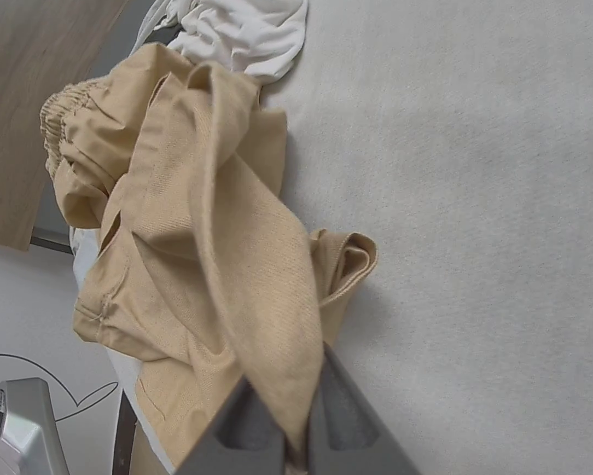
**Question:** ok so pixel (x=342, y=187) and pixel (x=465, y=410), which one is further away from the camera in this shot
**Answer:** Pixel (x=342, y=187)

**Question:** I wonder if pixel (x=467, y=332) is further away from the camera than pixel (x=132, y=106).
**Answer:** No

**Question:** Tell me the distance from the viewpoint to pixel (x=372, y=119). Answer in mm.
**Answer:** Approx. 136 mm

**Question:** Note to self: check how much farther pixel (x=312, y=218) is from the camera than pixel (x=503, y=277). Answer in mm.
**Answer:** Approx. 62 mm

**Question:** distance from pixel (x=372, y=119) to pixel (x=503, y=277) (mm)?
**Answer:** Approx. 96 mm

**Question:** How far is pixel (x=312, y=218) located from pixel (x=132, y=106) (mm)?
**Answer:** Approx. 168 mm

